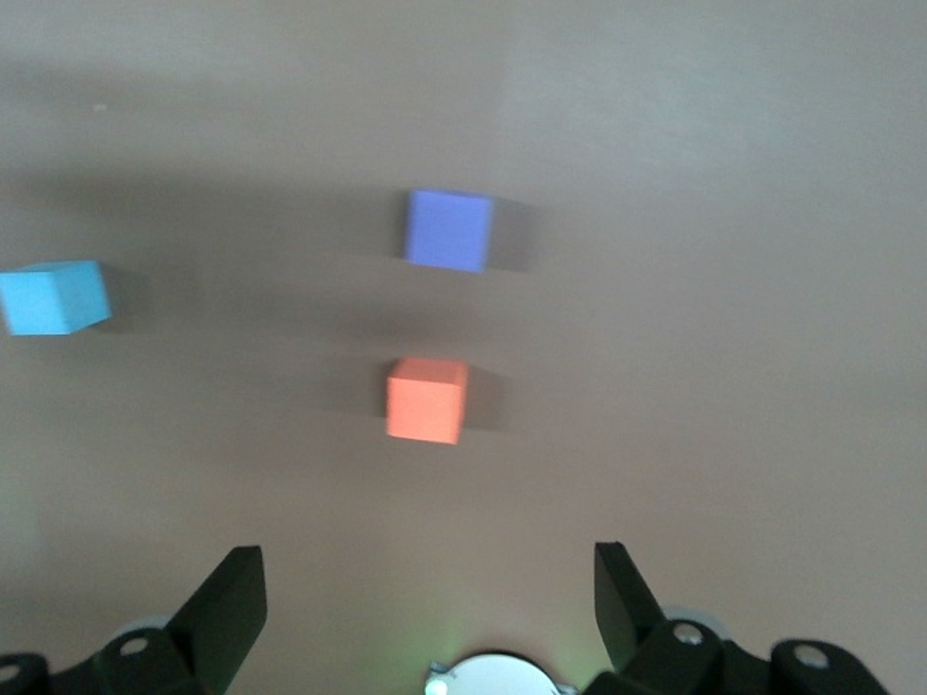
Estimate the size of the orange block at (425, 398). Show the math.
Actual size ≈ 7.8 cm
Endpoints: (422, 439), (429, 360)
Size in pixels = √((429 - 422)² + (439 - 360)²) = 79 px
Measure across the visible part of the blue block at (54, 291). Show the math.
Actual size ≈ 6.7 cm
Endpoints: (53, 262), (56, 333)
Size in pixels = √((56 - 53)² + (333 - 262)²) = 71 px
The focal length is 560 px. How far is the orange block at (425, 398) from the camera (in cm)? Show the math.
Depth = focal length × actual size / size in pixels = 560 × 7.8 / 79 = 55.3 cm
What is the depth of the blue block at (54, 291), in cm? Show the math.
Depth = focal length × actual size / size in pixels = 560 × 6.7 / 71 = 52.8 cm
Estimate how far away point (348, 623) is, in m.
0.700
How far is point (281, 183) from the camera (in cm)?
52.5
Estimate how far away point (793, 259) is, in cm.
49.5
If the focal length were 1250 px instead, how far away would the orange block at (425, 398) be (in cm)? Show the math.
Depth = focal length × actual size / size in pixels = 1250 × 7.8 / 79 = 123.4 cm
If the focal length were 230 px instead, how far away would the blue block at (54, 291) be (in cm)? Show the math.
Depth = focal length × actual size / size in pixels = 230 × 6.7 / 71 = 21.7 cm
